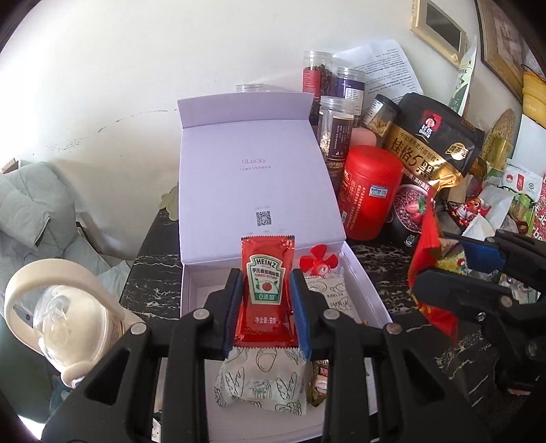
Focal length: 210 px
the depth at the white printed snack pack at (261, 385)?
About 14.5 cm.
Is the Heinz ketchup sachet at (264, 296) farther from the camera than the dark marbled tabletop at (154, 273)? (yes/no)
No.
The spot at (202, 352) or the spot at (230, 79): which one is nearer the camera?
The spot at (202, 352).
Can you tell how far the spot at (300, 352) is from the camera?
About 17.4 cm.
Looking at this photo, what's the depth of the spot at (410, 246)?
About 32.5 cm.
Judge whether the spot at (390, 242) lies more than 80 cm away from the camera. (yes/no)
No.
